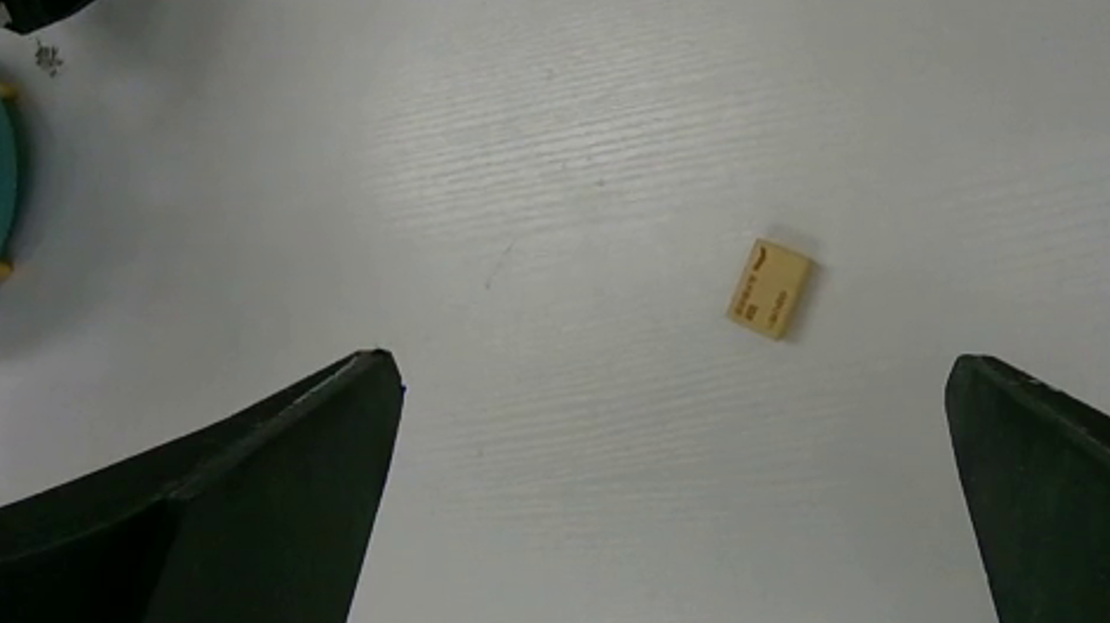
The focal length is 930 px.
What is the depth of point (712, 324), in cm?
35.4
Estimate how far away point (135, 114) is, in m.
0.442
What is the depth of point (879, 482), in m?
0.333
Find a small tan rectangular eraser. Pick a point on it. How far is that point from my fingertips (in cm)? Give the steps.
Where the fingertips would meet: pixel (667, 374), depth ≈ 14.9 cm
Small tan rectangular eraser: pixel (773, 286), depth ≈ 33.9 cm
Forward = object depth − fingertip depth = 33.9 − 14.9 = 19.0 cm
Right of the fingertips ≈ 3.9 cm
Down from the fingertips ≈ -0.5 cm
Straight-line distance = √(forward² + right² + down²) = √(19.0² + 3.9² + (-0.5)²) = 19.4 cm
